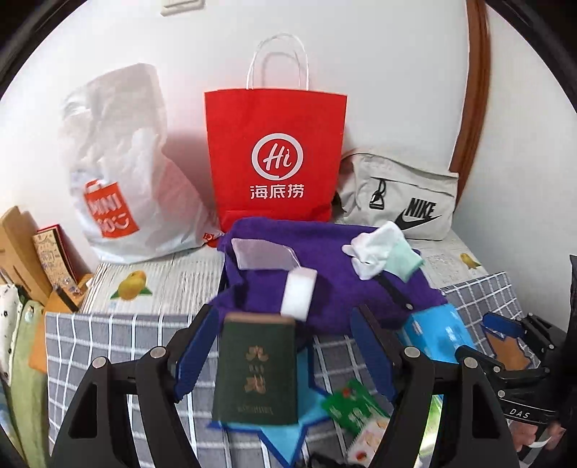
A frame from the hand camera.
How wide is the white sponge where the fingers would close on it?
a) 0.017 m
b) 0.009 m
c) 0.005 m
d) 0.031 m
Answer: d
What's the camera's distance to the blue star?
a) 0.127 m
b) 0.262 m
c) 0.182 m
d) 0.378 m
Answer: c
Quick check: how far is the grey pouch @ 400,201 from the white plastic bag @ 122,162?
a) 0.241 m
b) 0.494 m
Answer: b
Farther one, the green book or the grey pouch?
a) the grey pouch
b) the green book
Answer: a
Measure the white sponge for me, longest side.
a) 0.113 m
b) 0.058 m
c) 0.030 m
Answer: b
